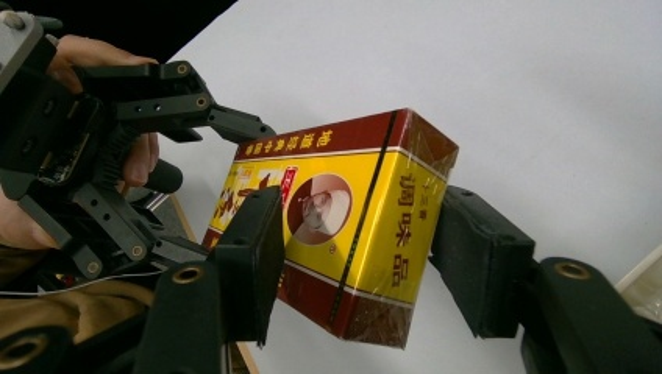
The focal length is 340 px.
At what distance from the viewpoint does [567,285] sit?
61 millimetres

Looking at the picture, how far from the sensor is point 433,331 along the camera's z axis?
214 mm

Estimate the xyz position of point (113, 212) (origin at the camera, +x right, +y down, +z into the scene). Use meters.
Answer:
(-0.105, 0.012, 0.163)

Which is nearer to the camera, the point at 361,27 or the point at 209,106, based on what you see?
the point at 209,106

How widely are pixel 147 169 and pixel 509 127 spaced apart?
25.1 centimetres

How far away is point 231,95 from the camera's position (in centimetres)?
40.3

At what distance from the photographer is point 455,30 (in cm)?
31.3

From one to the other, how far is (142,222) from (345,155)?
11.8cm

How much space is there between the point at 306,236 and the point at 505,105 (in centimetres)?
22.6

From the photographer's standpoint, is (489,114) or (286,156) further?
(489,114)

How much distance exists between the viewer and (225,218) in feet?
0.534

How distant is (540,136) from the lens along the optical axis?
0.788ft

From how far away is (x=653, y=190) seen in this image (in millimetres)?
200

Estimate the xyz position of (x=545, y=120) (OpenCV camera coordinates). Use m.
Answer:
(0.155, -0.048, 0.244)

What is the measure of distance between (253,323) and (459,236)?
0.167 ft

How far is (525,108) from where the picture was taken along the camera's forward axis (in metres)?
0.254

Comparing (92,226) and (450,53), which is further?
(450,53)

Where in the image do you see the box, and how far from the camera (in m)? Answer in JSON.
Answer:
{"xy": [352, 218], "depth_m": 0.097}
